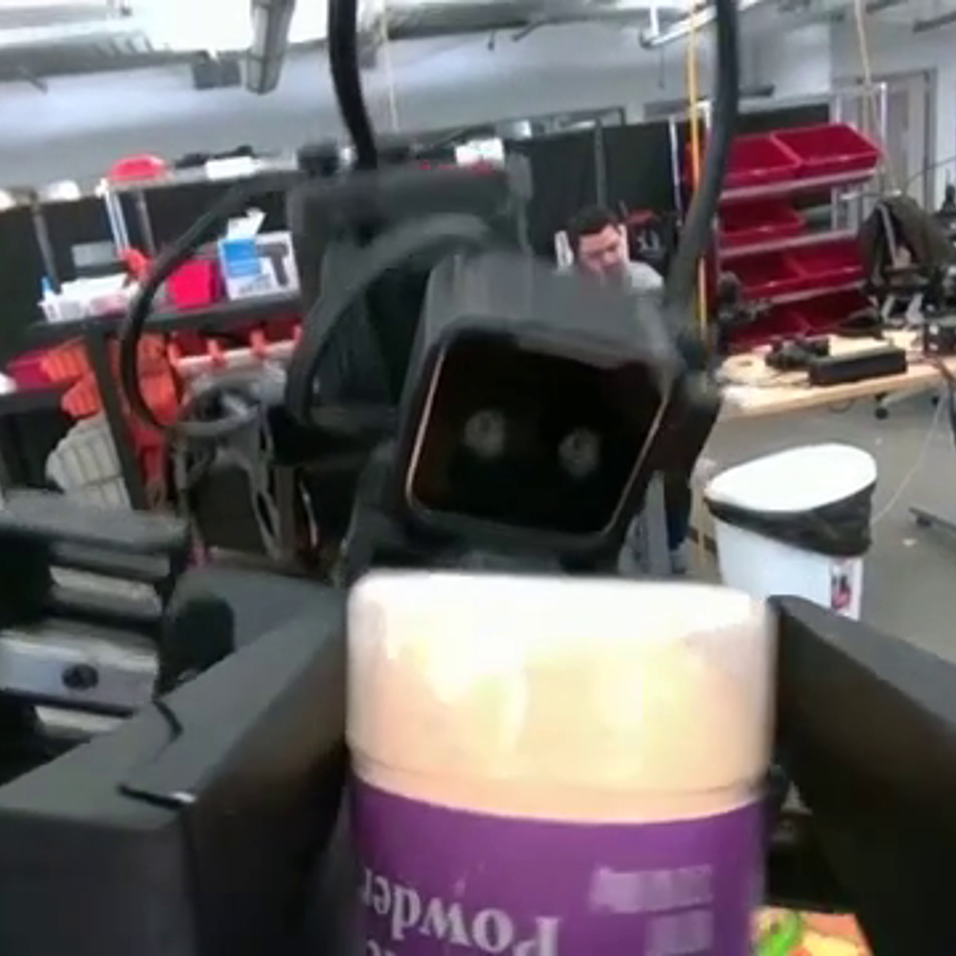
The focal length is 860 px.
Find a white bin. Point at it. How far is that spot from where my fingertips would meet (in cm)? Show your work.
Where the fingertips would meet: at (558, 632), depth: about 10.9 cm
White bin: at (795, 500), depth: about 214.6 cm
Forward = object depth - fingertip depth = 214.6 - 10.9 = 203.7 cm
Right of the fingertips: about 79.0 cm
Down from the fingertips: about 1.8 cm
Total distance = sqrt(forward^2 + right^2 + down^2) = sqrt(203.7^2 + 79.0^2 + 1.8^2) = 218.5 cm
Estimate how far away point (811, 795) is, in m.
0.092
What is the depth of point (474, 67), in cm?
535.5
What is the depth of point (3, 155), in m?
5.210
